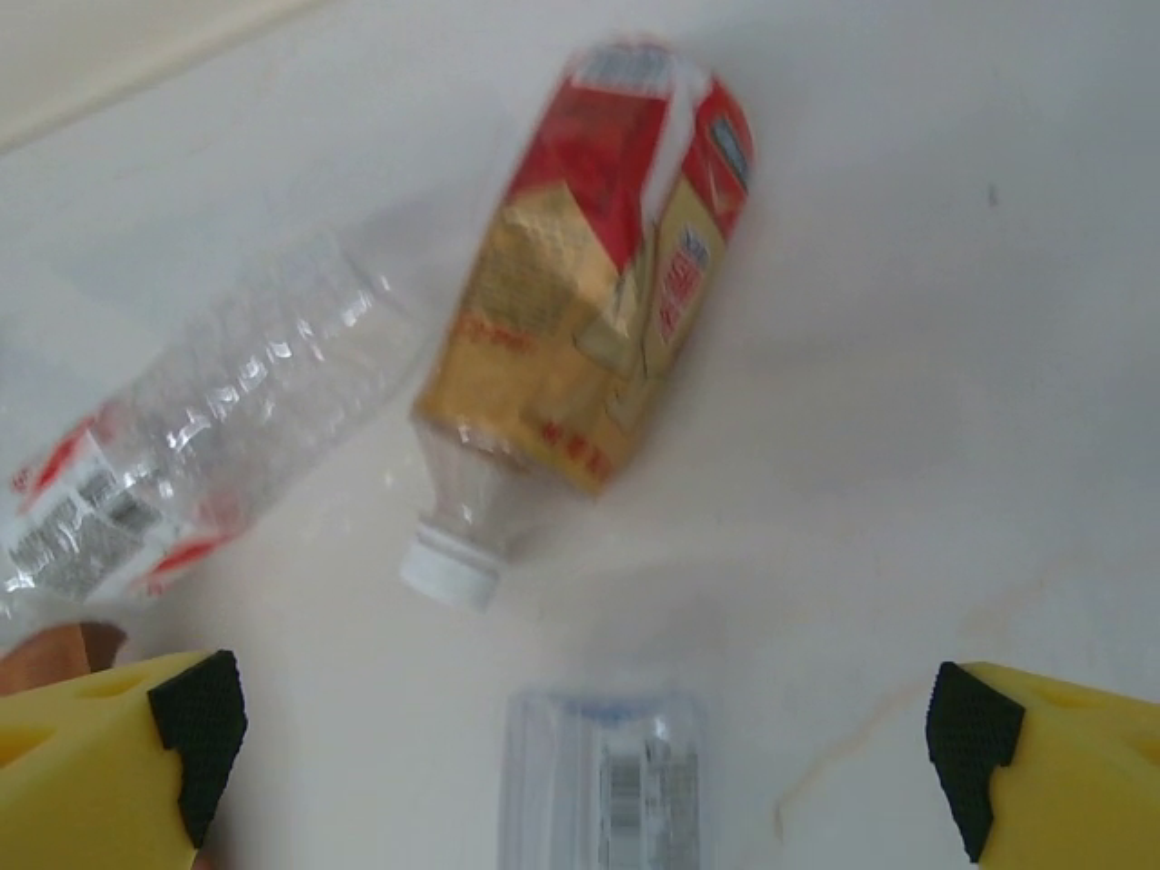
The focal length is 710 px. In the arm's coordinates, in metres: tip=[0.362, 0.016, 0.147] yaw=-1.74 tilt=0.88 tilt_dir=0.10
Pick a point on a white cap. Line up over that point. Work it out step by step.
White cap: at (448, 570)
Where the gripper would land: (716, 701)
Offset right in the picture ≈ -0.070 m
Offset up in the picture ≈ 0.035 m
Picture right, in the arm's axes = (cos(yaw), sin(yaw)) = (cos(-1.74), sin(-1.74)) = (-0.168, -0.986)
Picture up, in the arm's axes = (-sin(yaw), cos(yaw)) = (0.986, -0.168)
Move = offset right × picture right + offset up × picture up = -0.070 × (-0.168, -0.986) + 0.035 × (0.986, -0.168) = (0.046, 0.063) m
Target = tip + move = (0.362, 0.016) + (0.046, 0.063) = (0.408, 0.079) m
Length of the move = √(0.046² + 0.063²) = 0.078 m
Lined up before the move (within 0.02 m)? 0.078 ≥ 0.02, so no
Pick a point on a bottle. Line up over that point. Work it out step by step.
Bottle: at (267, 379)
Where the gripper would land: (716, 701)
Offset right in the picture ≈ -0.143 m
Offset up in the picture ≈ 0.103 m
Picture right, in the arm's axes = (cos(yaw), sin(yaw)) = (cos(-1.74), sin(-1.74)) = (-0.168, -0.986)
Picture up, in the arm's axes = (-sin(yaw), cos(yaw)) = (0.986, -0.168)
Move = offset right × picture right + offset up × picture up = -0.143 × (-0.168, -0.986) + 0.103 × (0.986, -0.168) = (0.126, 0.124) m
Target = tip + move = (0.362, 0.016) + (0.126, 0.124) = (0.488, 0.140) m
Length of the move = √(0.126² + 0.124²) = 0.177 m
Lined up before the move (within 0.02 m)? 0.177 ≥ 0.02, so no
